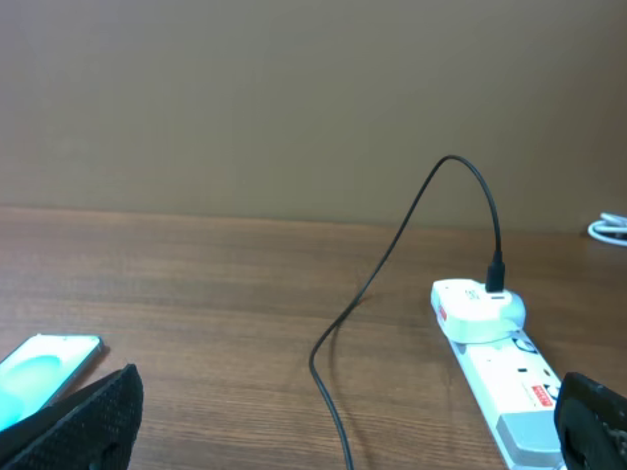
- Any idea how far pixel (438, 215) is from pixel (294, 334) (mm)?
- Approximately 323 millimeters.
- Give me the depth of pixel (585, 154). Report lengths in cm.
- Approximately 55.9 centimeters.
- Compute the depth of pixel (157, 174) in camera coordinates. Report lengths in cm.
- Approximately 66.8 centimeters.
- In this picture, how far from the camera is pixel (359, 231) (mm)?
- Approximately 624 millimeters.
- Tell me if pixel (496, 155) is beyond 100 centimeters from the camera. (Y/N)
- N.
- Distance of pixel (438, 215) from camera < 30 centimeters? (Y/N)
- N.
